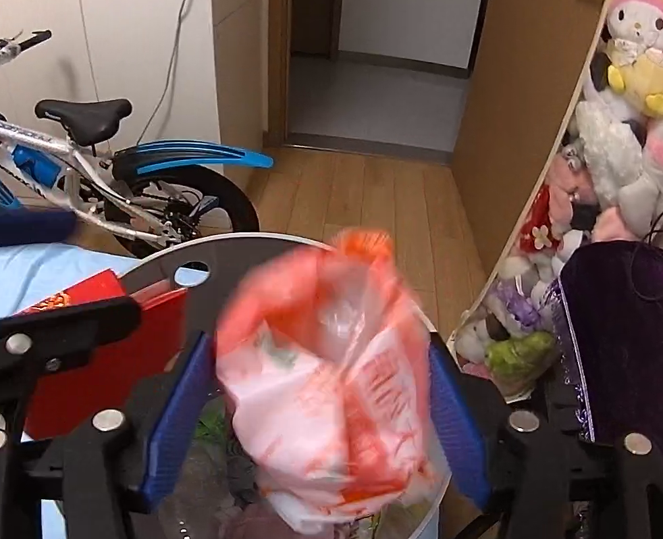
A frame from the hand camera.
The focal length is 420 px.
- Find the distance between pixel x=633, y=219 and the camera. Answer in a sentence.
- The image puts pixel x=633, y=219 at a depth of 521 mm.
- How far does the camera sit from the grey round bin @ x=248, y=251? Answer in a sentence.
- From the look of it, the grey round bin @ x=248, y=251 is 272 mm from the camera.
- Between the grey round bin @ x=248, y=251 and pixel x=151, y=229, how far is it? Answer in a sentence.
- The distance from pixel x=151, y=229 to the grey round bin @ x=248, y=251 is 859 mm.
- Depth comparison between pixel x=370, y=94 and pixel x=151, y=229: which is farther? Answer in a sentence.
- Looking at pixel x=370, y=94 and pixel x=151, y=229, the one further back is pixel x=370, y=94.
